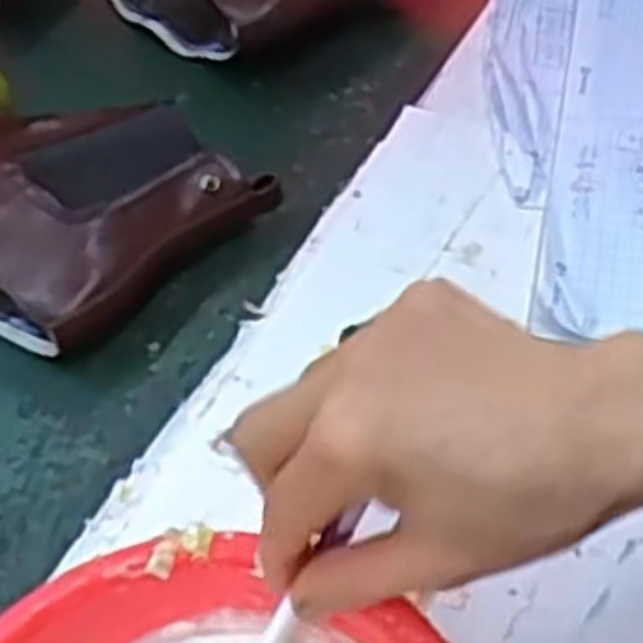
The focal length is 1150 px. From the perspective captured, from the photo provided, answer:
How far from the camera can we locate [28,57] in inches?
30.65

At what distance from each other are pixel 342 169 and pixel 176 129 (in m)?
0.098

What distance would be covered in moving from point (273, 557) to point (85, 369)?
25.6 centimetres

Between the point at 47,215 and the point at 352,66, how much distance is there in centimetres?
23.1

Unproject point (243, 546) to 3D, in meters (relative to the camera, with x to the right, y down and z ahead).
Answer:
(-0.027, 0.079, 0.414)

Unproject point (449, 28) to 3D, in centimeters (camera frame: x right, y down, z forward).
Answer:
(8.6, -19.5, 75.5)

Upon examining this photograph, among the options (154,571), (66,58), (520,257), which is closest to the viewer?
(154,571)

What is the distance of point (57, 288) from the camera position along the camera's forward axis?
0.587 metres

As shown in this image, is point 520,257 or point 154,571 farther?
point 520,257

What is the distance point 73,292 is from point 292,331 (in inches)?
4.55

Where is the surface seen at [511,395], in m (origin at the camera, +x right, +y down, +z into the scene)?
(0.055, 0.021, 0.330)

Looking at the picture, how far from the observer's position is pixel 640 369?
339 millimetres

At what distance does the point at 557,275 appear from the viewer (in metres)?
0.546

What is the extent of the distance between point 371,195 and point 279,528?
28.5cm

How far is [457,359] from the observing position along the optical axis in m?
0.336

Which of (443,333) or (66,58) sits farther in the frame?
(66,58)

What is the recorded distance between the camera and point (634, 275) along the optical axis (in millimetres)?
545

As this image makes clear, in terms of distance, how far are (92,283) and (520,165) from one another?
23.2 cm

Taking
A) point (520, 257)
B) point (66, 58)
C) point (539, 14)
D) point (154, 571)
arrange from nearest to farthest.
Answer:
point (154, 571)
point (520, 257)
point (539, 14)
point (66, 58)

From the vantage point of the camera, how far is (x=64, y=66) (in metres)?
0.772

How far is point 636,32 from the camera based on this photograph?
666 mm

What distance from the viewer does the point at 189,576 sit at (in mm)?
418

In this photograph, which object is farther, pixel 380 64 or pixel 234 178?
pixel 380 64
